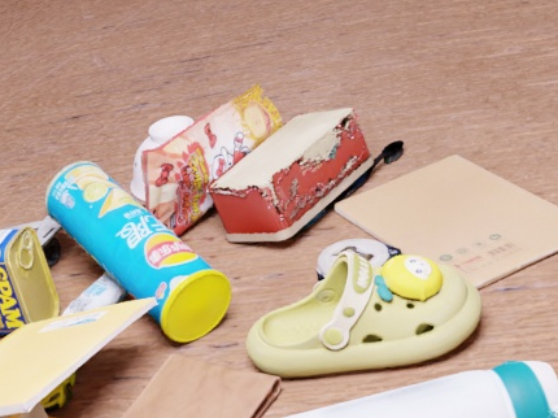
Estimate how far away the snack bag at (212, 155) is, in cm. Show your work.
Edges: (146, 207), (270, 99)
Real size parallel to the image plane ≈ 16.4 cm
Apparent size = √((270 − 146)² + (207 − 99)²) = 164 px
Focal length ≈ 1190 px
Distance = focal length × real size / apparent size = 1190 × 16.4 / 164 = 119.0 cm
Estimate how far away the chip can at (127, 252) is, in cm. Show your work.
Edges: (61, 171), (216, 326)
Real size parallel to the image plane ≈ 19.9 cm
Apparent size = √((216 − 61)² + (326 − 171)²) = 219 px
Distance = focal length × real size / apparent size = 1190 × 19.9 / 219 = 108.1 cm
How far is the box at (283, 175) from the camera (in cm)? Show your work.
Edges: (225, 230), (357, 120)
Real size parallel to the image plane ≈ 17.0 cm
Apparent size = √((357 − 225)² + (230 − 120)²) = 172 px
Distance = focal length × real size / apparent size = 1190 × 17.0 / 172 = 117.6 cm
